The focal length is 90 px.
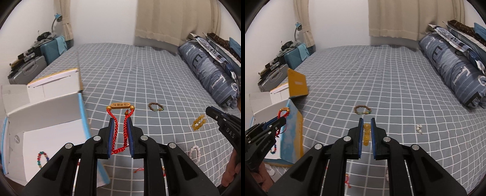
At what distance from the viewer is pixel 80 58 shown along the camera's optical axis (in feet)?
2.50

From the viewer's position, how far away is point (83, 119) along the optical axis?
182 mm

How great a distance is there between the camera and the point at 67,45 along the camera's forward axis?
96.8 cm

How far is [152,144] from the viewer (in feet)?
0.22

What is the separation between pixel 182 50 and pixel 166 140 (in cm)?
106.4

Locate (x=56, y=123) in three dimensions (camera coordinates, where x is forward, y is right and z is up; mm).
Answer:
(267, -229, -86)

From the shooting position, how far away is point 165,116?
336mm

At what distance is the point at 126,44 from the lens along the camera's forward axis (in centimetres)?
98.6

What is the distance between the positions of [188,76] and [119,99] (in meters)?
0.70

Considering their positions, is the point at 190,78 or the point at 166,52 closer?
the point at 190,78

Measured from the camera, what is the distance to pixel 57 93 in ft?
1.30

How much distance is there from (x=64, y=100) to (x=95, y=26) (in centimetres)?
110.6

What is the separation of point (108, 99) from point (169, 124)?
0.891 feet

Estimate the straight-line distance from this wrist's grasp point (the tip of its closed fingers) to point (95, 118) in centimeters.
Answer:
20.8

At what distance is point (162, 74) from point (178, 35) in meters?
0.60

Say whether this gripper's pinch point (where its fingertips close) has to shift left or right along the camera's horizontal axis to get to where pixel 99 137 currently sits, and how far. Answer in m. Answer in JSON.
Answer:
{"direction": "left", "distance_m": 0.018}

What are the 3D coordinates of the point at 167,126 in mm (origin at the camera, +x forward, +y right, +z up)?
(301, 175, -100)

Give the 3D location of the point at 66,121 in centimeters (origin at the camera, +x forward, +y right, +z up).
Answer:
(28.5, -19.4, -8.2)

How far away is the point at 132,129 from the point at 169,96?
429mm

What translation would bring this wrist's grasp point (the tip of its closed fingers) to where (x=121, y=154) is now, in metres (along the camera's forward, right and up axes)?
(0.101, 0.003, -0.125)

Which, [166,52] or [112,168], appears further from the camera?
[166,52]

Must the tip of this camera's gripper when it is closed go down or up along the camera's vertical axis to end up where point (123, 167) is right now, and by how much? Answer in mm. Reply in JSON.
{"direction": "down", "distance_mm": 154}

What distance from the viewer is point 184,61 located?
0.83 metres

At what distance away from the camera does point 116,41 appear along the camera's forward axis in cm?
98.8

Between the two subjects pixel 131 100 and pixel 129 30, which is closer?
pixel 131 100

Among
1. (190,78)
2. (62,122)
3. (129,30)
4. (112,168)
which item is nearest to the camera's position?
(112,168)

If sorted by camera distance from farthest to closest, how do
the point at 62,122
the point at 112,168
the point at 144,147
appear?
the point at 62,122
the point at 112,168
the point at 144,147
